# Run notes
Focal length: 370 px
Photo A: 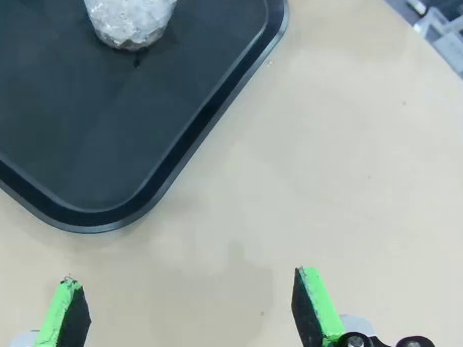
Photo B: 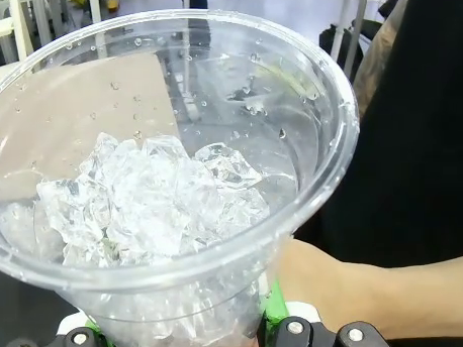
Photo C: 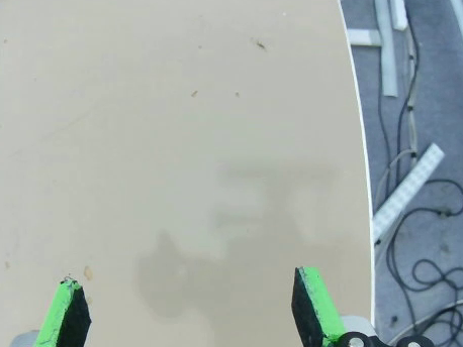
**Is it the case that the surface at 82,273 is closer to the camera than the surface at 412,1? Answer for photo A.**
Yes.

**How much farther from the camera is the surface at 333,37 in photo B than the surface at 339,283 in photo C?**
1.976 m.

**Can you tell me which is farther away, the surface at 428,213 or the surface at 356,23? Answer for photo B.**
The surface at 356,23.

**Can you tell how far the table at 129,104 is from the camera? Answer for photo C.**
Around 0.282 m.

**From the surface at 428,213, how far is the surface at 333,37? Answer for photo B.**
Around 2.235 m.

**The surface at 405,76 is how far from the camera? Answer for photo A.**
Around 0.324 m.

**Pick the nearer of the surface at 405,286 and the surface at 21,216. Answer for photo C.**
The surface at 21,216.

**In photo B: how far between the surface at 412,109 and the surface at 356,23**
Around 1.446 m.

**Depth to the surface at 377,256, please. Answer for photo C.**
Around 1.023 m.

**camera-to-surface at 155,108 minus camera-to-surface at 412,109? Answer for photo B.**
Around -0.154 m.

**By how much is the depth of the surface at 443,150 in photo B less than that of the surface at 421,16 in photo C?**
0.832 m.

